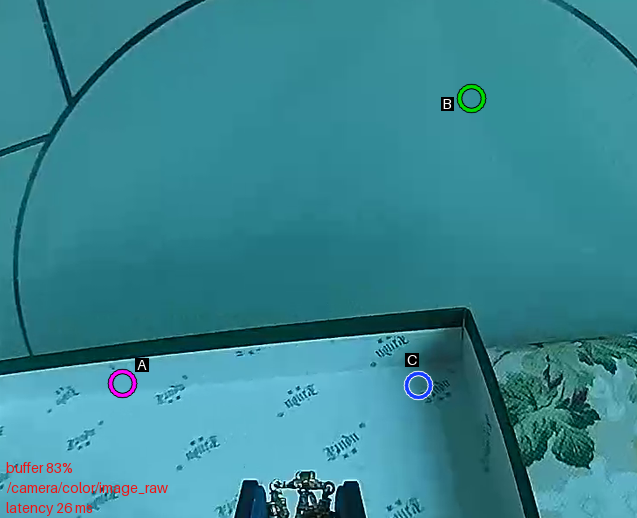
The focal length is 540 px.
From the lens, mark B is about 0.269 m away.
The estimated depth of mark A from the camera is 0.301 m.
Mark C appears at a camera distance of 0.280 m.
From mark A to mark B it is 0.254 m.
